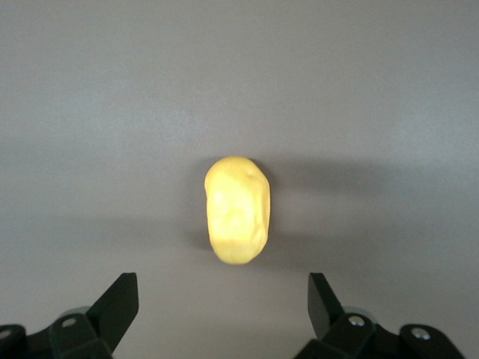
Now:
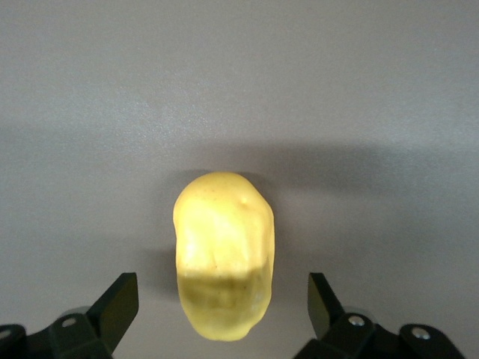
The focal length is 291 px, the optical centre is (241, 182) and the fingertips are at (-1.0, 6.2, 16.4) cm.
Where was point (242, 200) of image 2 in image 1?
[249, 172]
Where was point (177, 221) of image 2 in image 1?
[208, 185]
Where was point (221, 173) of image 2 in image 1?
[235, 157]
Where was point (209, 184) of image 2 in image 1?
[228, 162]
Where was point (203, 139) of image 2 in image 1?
[222, 136]
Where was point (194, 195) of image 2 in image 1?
[219, 169]
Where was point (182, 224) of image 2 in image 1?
[211, 187]
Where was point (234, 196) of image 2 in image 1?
[244, 169]
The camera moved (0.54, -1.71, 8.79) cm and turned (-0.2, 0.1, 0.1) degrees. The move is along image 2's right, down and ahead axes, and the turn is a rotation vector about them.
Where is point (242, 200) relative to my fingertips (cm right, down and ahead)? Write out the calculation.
Same point in image 1: (249, 172)
Lens distortion: small
Corrected for the turn = (249, 172) rotated by (0.2, -0.1, -0.1) degrees = (248, 171)
Shift in y = 171 - 200 = -29 px
Pixels from centre = 171 - 182 = -11 px
Depth = (focal length × move down - pixels from centre × move ahead) / shift = (291 × (-1.71) - (-11) × 8.79) / (-29) = (-497.61 - (-96.69)) / (-29) = -400.92 / (-29) = 13.8 cm
Right of the camera = (x - centre x) × depth / focal length = (242 - 241) × 13.8 / 291 = 0.0 cm
Down from the camera = (y - centre y) × depth / focal length = (200 - 182) × 13.8 / 291 = 0.9 cm
From the fingertips = (right, down, depth) - fingertips = (0.0, 0.9, 13.8) - (-1.0, 6.2, 16.4) = (1.0, -5.3, -2.6) cm
If I closed now, would that point be between the fingertips? no
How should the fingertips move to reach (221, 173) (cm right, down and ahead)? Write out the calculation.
Same point in image 1: (235, 157)
Lens distortion: small
Corrected for the turn = (235, 157) rotated by (0.2, -0.1, -0.1) degrees = (234, 156)
Shift in y = 156 - 173 = -17 px
Pixels from centre = 156 - 182 = -26 px
Depth = (focal length × move down - pixels from centre × move ahead) / shift = (291 × (-1.71) - (-26) × 8.79) / (-17) = (-497.61 - (-228.54)) / (-17) = -269.07 / (-17) = 15.8 cm
Right of the camera = (x - centre x) × depth / focal length = (221 - 241) × 15.8 / 291 = -1.1 cm
Down from the camera = (y - centre y) × depth / focal length = (173 - 182) × 15.8 / 291 = -0.5 cm
From the fingertips = (right, down, depth) - fingertips = (-1.1, -0.5, 15.8) - (-1.0, 6.2, 16.4) = (-0.1, -6.7, -0.6) cm
If I closed now, would that point be between the fingertips? no
